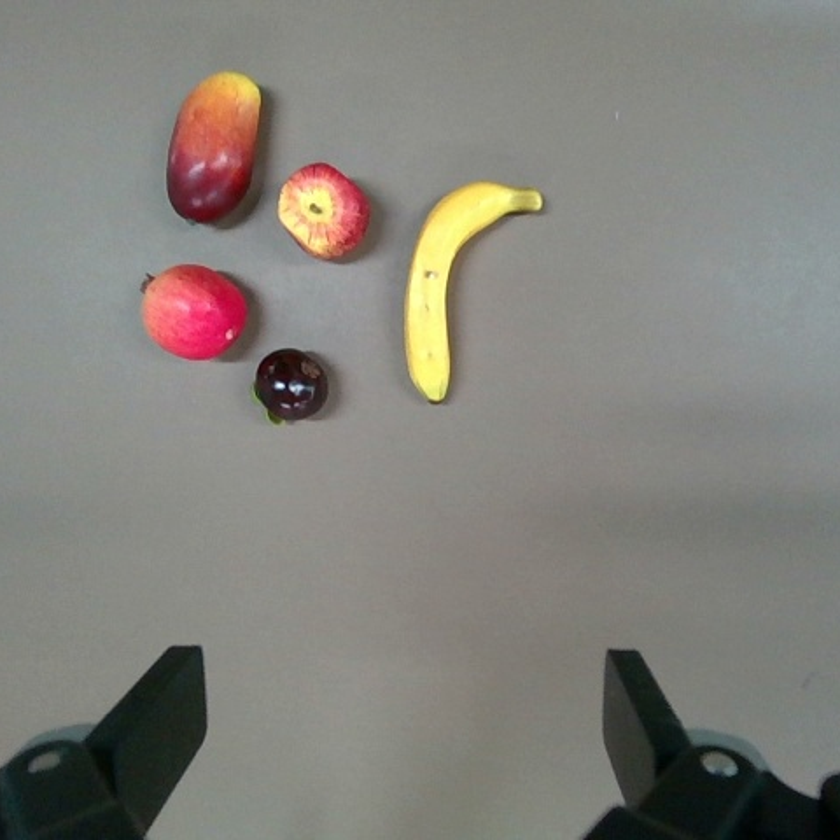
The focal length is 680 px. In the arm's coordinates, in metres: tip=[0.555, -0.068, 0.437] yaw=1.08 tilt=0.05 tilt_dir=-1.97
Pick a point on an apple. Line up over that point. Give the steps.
Apple: at (322, 212)
Spot straight below the gripper: (459, 451)
Offset right in the image ≈ -0.099 m
Offset up in the image ≈ 0.194 m
Image right, in the arm's axes = (cos(yaw), sin(yaw)) = (cos(1.08), sin(1.08)) = (0.471, 0.882)
Image up, in the arm's axes = (-sin(yaw), cos(yaw)) = (-0.882, 0.471)
Move = offset right · image right + offset up · image up = -0.099 · (0.471, 0.882) + 0.194 · (-0.882, 0.471) = (-0.218, 0.004) m
Target = tip + move = (0.555, -0.068) + (-0.218, 0.004) = (0.337, -0.064) m
Length of the move = √((-0.218)² + 0.004²) = 0.218 m
Lined up already (within 0.02 m)? 0.218 ≥ 0.02, so no
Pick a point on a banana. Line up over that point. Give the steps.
Banana: at (436, 279)
Spot straight below the gripper: (459, 451)
Offset right in the image ≈ -0.014 m
Offset up in the image ≈ 0.145 m
Image right, in the arm's axes = (cos(yaw), sin(yaw)) = (cos(1.08), sin(1.08)) = (0.471, 0.882)
Image up, in the arm's axes = (-sin(yaw), cos(yaw)) = (-0.882, 0.471)
Move = offset right · image right + offset up · image up = -0.014 · (0.471, 0.882) + 0.145 · (-0.882, 0.471) = (-0.134, 0.056) m
Target = tip + move = (0.555, -0.068) + (-0.134, 0.056) = (0.421, -0.012) m
Length of the move = √((-0.134)² + 0.056²) = 0.145 m
Lined up already (within 0.02 m)? 0.145 ≥ 0.02, so no
